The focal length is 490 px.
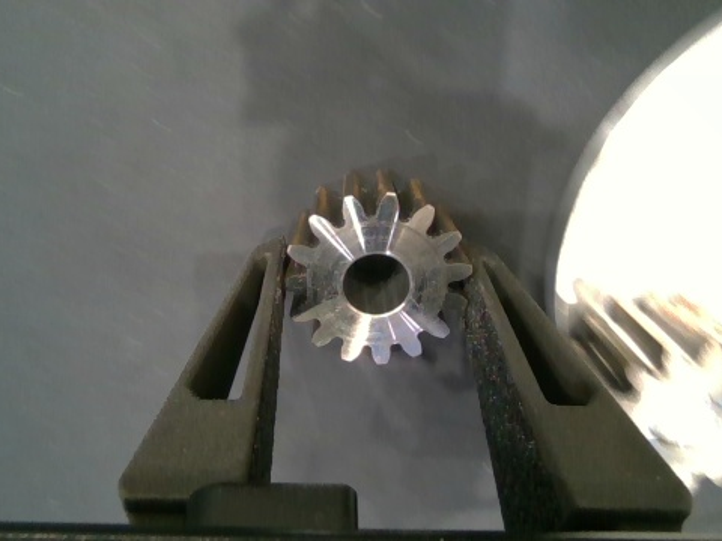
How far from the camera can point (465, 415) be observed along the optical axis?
0.153 metres

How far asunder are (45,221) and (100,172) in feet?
0.072

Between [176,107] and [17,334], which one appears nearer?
[176,107]

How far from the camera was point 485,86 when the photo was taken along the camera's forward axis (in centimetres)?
11.4

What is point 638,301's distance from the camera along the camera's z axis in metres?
0.126

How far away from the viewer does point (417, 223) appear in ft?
0.353

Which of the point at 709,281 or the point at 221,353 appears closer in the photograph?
the point at 221,353

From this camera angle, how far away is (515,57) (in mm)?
112

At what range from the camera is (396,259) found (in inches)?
4.32

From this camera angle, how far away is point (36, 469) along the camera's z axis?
0.160 m

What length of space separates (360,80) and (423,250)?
0.138 feet

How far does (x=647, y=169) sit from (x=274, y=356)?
0.095 meters

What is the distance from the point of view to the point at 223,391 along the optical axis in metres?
0.086

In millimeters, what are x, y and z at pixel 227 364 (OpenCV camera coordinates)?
(-25, 17, 89)

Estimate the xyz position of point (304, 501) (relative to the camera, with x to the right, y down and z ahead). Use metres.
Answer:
(-0.007, 0.029, 0.061)

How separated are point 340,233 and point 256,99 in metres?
0.038

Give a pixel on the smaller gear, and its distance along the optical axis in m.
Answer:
(372, 289), 0.118 m

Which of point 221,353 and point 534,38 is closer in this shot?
point 221,353
